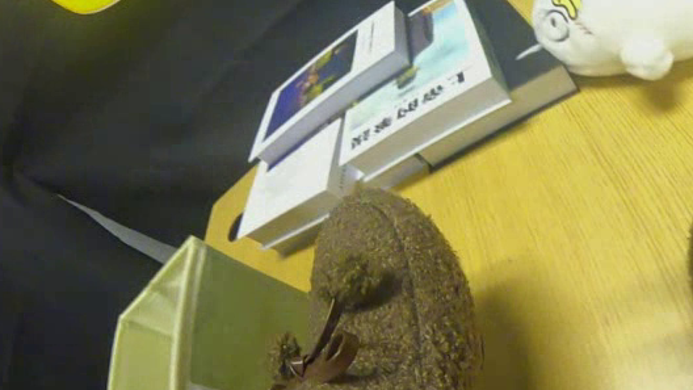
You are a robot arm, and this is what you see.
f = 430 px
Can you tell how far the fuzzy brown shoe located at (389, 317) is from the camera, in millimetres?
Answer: 134 millimetres.
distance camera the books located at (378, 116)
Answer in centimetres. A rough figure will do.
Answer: 41 centimetres.
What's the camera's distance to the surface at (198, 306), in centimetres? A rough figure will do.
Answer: 27 centimetres.
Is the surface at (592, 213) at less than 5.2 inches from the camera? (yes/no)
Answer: No.
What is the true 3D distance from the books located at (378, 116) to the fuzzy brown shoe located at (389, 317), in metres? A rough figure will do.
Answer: 0.30 metres.
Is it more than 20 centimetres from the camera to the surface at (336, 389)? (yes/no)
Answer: No.
